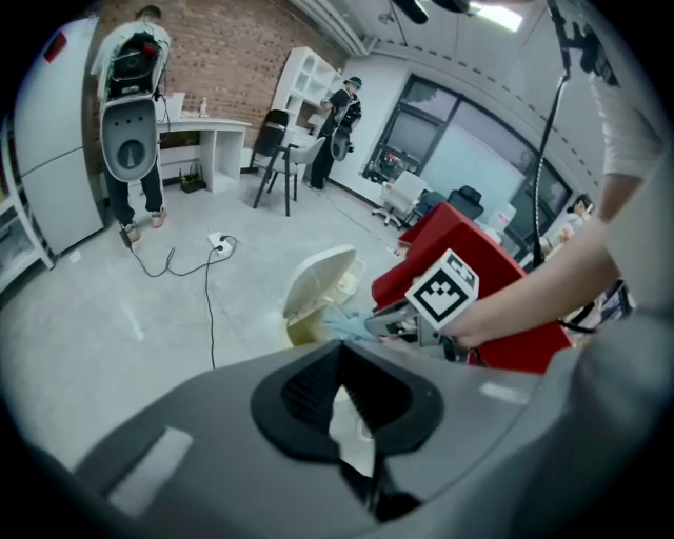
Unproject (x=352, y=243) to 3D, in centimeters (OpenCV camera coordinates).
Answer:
(13.4, -20.4, 160.3)

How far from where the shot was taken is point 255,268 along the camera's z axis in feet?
3.097

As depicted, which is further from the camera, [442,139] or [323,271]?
[442,139]

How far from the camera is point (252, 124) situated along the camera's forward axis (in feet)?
5.093

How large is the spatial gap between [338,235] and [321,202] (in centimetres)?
74.3

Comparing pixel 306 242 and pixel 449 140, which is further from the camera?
pixel 449 140

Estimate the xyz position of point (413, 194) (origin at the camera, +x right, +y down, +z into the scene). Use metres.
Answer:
(1.193, -1.119, 2.313)

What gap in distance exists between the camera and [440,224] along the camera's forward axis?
17.34 inches

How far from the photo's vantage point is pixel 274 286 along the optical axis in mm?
914

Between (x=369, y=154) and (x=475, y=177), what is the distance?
1.954 meters

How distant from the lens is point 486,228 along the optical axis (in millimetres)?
1936

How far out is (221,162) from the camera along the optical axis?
1.509m

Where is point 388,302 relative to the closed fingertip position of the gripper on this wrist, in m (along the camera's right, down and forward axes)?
(0.117, 0.046, 0.282)

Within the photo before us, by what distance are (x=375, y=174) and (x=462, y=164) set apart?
5.291 feet

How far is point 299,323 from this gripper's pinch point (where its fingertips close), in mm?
365

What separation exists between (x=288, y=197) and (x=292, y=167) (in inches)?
11.18

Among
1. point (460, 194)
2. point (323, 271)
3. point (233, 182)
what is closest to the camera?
point (323, 271)

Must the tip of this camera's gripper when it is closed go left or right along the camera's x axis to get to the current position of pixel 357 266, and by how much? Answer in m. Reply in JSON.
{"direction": "right", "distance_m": 0.131}

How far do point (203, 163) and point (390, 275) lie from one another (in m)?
2.106

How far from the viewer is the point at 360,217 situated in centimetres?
222.9

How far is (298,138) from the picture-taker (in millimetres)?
1700

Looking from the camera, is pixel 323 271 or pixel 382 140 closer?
pixel 323 271

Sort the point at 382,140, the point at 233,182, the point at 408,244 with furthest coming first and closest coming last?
the point at 382,140 → the point at 233,182 → the point at 408,244

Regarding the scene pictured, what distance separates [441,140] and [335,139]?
1.910 meters

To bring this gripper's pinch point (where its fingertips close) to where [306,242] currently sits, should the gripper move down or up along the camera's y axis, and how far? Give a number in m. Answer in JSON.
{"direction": "up", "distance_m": 0.233}

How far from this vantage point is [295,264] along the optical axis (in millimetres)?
1107

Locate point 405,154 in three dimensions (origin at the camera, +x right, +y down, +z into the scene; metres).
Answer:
(1.237, -2.030, 2.486)
